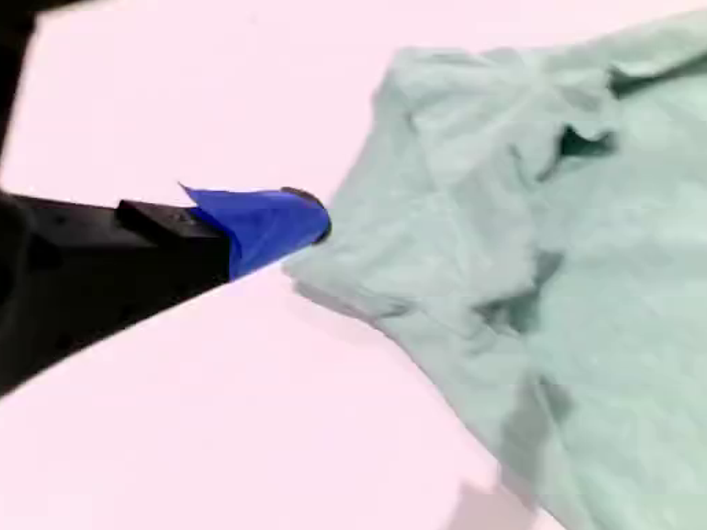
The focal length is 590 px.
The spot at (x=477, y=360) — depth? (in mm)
205 mm, roughly.
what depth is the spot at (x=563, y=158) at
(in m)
Close to 0.204 m.
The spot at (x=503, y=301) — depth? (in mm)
It's 203 mm away.
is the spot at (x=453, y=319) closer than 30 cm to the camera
yes
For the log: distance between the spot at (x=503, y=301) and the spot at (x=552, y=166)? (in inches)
Approximately 2.2 in.
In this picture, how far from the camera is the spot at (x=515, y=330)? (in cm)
The depth is 20.1 cm.
